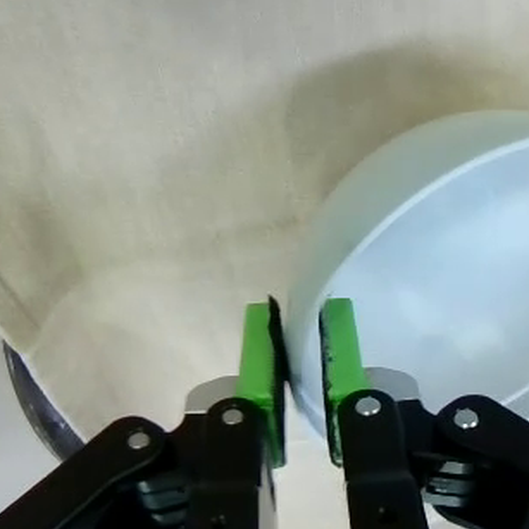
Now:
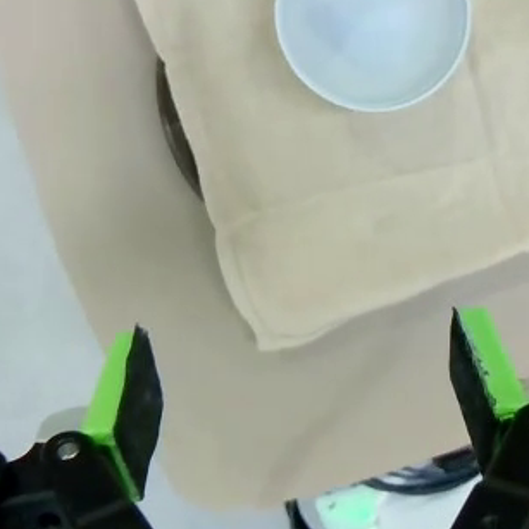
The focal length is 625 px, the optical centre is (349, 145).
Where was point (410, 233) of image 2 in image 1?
hidden
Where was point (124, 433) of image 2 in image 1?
on the gripper
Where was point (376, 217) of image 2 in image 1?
hidden
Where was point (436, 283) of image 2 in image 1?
hidden
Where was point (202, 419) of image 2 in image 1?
out of view
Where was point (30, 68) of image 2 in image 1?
out of view
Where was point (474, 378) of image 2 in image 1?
on the gripper
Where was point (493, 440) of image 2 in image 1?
on the gripper
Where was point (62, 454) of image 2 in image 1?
on the gripper
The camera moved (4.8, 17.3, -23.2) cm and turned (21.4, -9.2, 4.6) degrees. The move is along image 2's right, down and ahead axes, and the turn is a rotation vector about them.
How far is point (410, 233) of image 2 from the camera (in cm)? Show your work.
Match in image 1: hidden, so can't triangulate
Estimated depth ~ 42.3 cm
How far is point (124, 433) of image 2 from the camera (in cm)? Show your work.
Match in image 1: it moves with the camera, so can't triangulate
Estimated depth ~ 10.3 cm
